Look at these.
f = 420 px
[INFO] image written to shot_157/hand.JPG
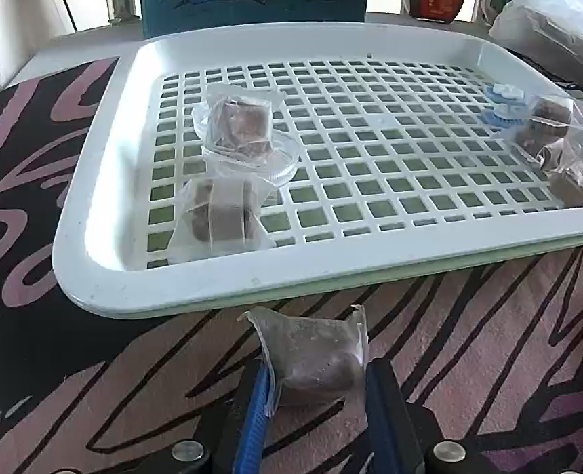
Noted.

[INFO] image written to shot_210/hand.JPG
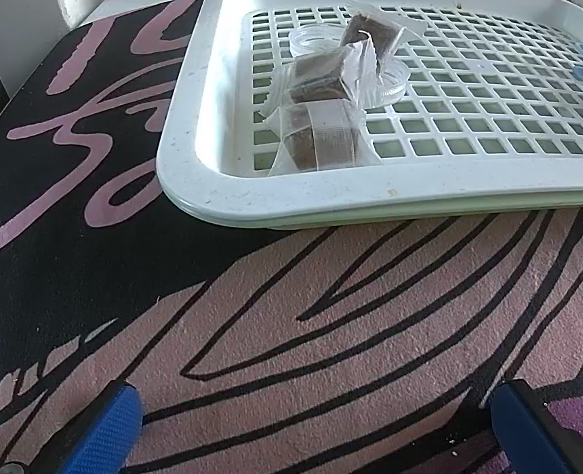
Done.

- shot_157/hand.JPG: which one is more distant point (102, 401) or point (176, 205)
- Point (176, 205).
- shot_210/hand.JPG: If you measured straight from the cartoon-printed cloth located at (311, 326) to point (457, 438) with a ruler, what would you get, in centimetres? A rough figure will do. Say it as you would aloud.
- Six centimetres.
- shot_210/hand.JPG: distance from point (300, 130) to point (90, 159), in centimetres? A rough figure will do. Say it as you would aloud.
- Eleven centimetres.
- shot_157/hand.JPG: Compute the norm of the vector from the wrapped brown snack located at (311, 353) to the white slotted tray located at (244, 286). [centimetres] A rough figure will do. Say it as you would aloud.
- Three centimetres.
